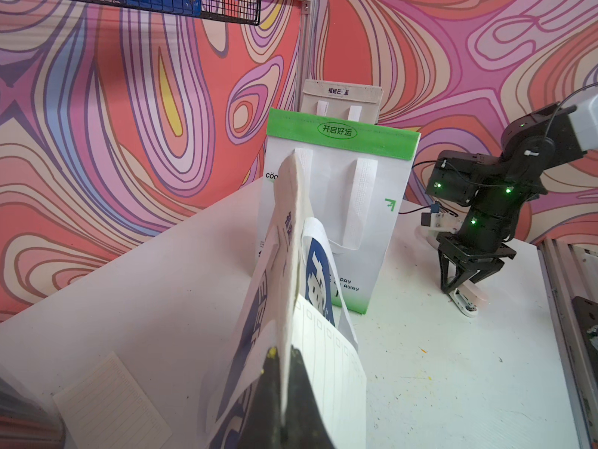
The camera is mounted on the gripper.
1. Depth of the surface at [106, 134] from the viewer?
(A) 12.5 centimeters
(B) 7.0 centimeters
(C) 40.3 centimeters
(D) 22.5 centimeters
C
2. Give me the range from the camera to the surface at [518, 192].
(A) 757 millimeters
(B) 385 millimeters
B
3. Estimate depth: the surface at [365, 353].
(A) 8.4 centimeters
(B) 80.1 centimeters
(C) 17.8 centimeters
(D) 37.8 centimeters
D
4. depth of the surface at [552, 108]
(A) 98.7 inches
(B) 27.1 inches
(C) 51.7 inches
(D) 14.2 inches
D
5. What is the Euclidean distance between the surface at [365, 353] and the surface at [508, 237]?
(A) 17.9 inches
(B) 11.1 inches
B
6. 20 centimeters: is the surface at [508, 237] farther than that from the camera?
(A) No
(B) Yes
B
